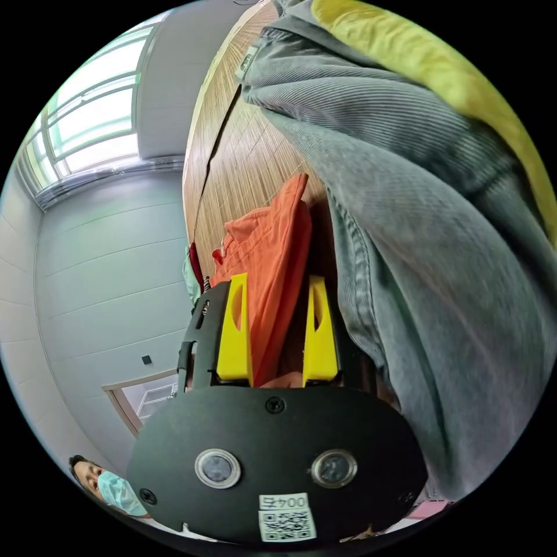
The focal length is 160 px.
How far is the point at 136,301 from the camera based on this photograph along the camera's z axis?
1351 millimetres

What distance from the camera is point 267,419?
39 millimetres

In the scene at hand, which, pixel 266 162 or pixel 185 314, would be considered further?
pixel 185 314

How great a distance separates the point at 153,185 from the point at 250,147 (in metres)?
2.38

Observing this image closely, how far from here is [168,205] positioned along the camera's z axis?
1666 mm

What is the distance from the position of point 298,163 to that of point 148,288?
197.5cm

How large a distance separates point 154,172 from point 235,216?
244.5 cm

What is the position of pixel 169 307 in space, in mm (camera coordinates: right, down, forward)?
(-1237, 282, 1547)

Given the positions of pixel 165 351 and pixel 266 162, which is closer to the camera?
pixel 266 162

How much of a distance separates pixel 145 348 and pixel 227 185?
6.311ft

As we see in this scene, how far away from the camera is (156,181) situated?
5.204ft

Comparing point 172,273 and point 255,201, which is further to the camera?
point 172,273

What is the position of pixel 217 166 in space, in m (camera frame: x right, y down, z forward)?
(-0.194, -0.358, 0.406)

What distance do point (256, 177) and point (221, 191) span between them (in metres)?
0.21

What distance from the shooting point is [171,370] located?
141.1cm

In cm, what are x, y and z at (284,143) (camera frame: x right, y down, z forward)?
(0.7, -19.7, 18.1)

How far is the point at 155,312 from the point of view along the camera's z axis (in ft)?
4.77

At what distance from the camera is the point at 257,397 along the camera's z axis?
45 millimetres

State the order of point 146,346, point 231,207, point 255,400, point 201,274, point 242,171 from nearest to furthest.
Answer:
point 255,400 → point 242,171 → point 231,207 → point 201,274 → point 146,346

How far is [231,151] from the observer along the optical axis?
31.0 centimetres

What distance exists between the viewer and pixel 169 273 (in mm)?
1599

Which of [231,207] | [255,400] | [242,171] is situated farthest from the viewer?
[231,207]

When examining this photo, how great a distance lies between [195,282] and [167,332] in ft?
3.33
